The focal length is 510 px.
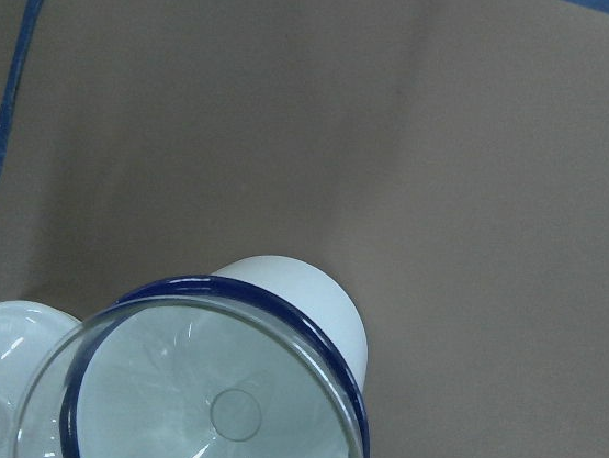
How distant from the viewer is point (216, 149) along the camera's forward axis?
268mm

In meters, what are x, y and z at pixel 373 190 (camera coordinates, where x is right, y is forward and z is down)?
(0.035, 0.255, -0.019)

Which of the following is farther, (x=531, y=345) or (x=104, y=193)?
(x=104, y=193)

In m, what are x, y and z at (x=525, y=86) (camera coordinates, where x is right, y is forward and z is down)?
(0.104, 0.237, -0.067)

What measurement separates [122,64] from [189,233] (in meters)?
0.096

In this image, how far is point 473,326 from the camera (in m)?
0.252

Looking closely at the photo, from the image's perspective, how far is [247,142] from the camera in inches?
10.40

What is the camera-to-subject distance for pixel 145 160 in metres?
0.276

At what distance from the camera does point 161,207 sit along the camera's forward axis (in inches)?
10.88

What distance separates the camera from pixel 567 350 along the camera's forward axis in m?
0.244

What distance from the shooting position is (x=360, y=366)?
24.4cm

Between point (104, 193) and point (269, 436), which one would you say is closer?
point (269, 436)

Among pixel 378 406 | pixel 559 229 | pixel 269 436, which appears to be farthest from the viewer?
pixel 378 406

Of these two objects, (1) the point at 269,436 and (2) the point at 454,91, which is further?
(2) the point at 454,91

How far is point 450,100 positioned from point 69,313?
9.30 inches

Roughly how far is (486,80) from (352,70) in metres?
0.064

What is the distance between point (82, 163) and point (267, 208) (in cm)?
10.6

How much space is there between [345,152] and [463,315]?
3.98 inches

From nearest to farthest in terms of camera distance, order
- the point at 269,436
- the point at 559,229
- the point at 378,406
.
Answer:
the point at 269,436
the point at 559,229
the point at 378,406

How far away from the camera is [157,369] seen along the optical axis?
0.194 metres

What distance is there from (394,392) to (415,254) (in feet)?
0.240

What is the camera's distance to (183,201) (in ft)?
0.898

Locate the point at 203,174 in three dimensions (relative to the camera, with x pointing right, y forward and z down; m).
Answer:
(-0.053, 0.270, -0.029)
